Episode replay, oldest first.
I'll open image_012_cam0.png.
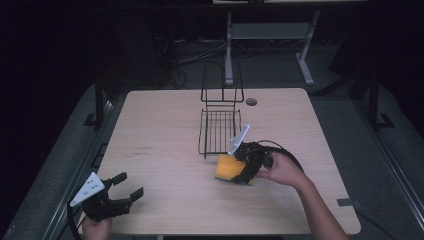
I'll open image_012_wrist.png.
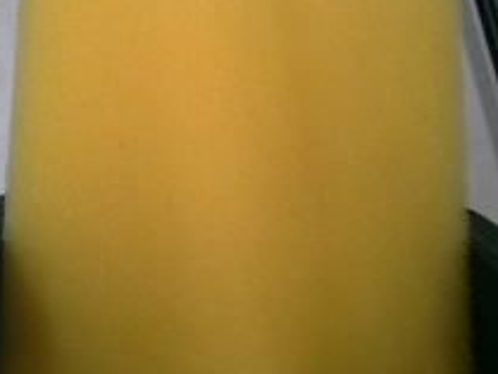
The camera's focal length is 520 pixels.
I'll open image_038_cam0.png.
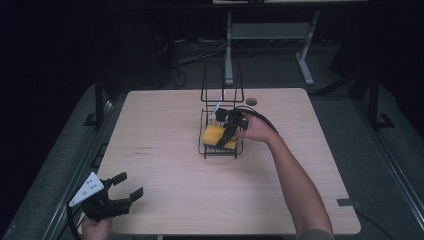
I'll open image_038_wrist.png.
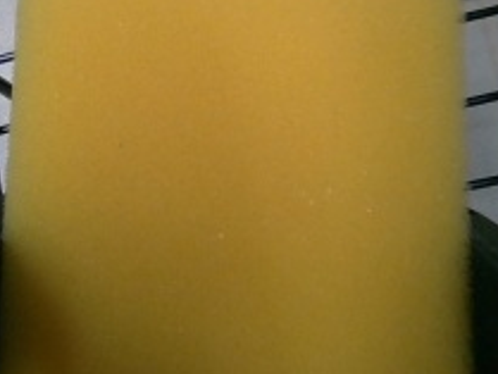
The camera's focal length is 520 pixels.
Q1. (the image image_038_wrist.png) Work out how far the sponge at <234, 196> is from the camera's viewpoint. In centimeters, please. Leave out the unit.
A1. 6.4

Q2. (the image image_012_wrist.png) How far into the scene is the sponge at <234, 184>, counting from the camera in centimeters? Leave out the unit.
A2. 6.4

